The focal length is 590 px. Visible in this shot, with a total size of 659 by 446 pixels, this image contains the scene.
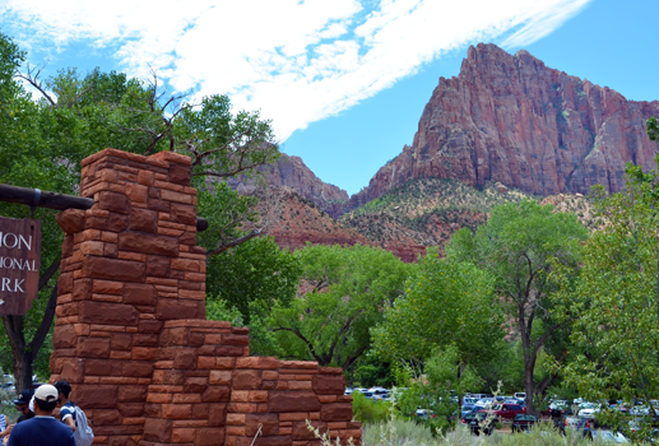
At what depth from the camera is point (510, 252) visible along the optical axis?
107 ft

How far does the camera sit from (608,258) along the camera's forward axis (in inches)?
497

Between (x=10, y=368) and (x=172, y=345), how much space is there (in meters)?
37.4

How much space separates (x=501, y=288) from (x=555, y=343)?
4.87m

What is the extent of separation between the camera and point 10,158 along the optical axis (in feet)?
49.7

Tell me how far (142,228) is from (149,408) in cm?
237

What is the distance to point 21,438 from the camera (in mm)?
4544

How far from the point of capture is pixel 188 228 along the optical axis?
8.55 metres

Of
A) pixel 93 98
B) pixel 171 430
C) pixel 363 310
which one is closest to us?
pixel 171 430

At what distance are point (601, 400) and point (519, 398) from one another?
1518 inches

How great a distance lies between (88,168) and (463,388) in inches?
602

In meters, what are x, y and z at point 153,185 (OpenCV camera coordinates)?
(-2.49, -0.53, 8.26)

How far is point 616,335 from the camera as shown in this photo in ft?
37.5

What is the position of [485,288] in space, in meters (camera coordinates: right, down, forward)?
(6.94, 2.93, 26.60)

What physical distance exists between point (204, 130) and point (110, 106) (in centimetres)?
391

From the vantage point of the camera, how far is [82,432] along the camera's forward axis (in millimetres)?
6023

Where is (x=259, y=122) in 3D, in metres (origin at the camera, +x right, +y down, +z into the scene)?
(-2.34, -3.33, 19.53)

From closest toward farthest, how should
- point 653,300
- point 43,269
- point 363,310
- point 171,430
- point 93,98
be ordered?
point 171,430, point 653,300, point 43,269, point 93,98, point 363,310

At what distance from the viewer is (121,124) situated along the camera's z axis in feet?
55.9

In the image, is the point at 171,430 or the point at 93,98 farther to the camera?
the point at 93,98

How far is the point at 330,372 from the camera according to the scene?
8.16 m

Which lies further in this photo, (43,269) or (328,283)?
(328,283)

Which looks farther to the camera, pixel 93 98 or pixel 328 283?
pixel 328 283
